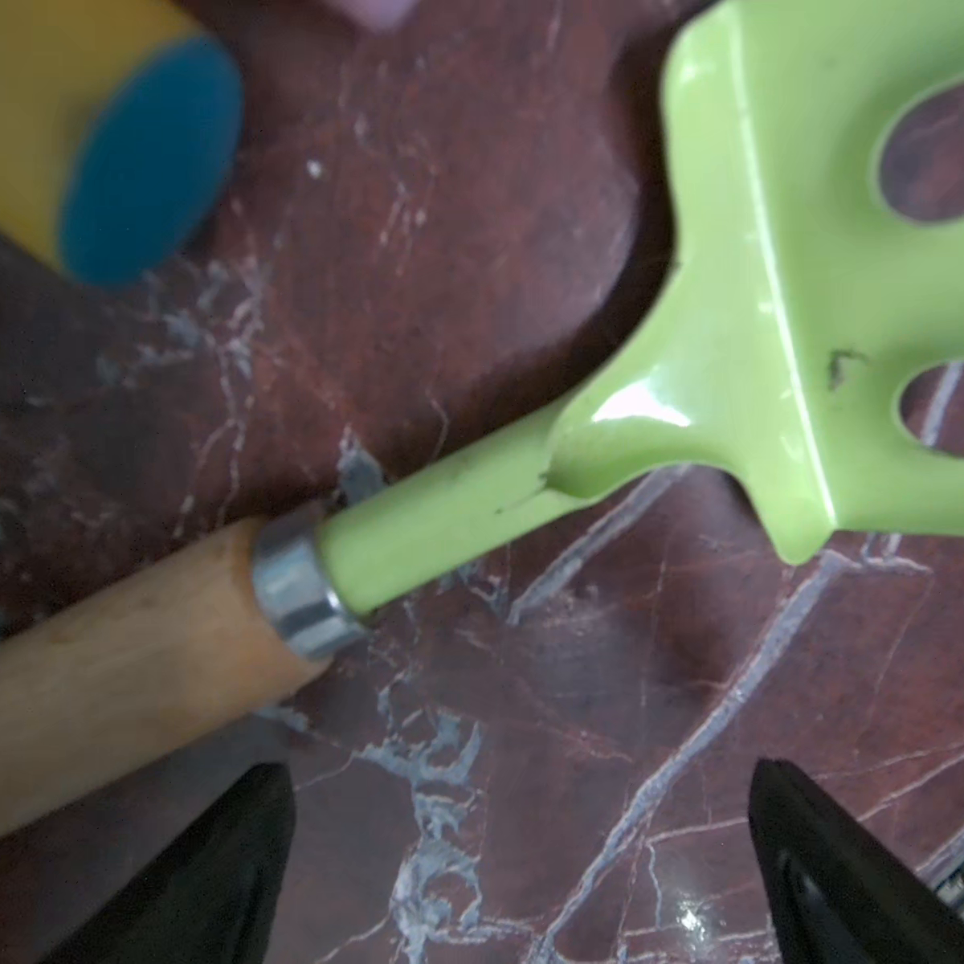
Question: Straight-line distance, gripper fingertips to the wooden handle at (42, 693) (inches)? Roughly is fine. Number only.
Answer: 3

